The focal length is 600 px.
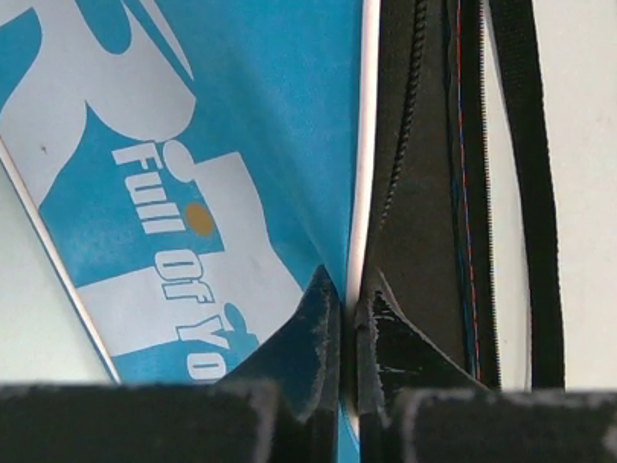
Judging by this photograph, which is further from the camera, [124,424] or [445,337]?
[445,337]

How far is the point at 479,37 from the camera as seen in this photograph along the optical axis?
0.256 meters

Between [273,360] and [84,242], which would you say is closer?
[273,360]

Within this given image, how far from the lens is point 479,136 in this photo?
0.266 m

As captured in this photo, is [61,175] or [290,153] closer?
[290,153]

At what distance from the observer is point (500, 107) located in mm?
272

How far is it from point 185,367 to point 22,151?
3.73 inches

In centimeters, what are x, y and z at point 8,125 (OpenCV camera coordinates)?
(-10.2, -3.6, 21.0)

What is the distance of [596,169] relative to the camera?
0.296m

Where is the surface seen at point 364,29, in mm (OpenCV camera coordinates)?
(12, -41, 119)

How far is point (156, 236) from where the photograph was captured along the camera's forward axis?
0.206 metres

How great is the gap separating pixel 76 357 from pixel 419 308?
14.3 centimetres

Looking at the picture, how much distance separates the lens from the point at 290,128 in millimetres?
132

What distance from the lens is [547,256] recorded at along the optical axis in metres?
0.288

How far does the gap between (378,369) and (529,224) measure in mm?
223

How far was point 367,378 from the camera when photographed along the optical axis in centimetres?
8.2

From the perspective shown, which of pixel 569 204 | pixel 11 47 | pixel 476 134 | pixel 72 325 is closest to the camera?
pixel 11 47

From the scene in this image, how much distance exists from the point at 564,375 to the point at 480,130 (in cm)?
13.6

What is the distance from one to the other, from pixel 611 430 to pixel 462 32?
9.80 inches

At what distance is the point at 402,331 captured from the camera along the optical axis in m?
0.100

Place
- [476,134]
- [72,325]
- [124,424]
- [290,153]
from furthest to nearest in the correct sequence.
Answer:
[476,134] > [72,325] > [290,153] > [124,424]

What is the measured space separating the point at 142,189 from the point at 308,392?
0.464 ft

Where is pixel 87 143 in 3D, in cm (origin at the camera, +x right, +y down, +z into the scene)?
(-7.3, -2.9, 20.3)
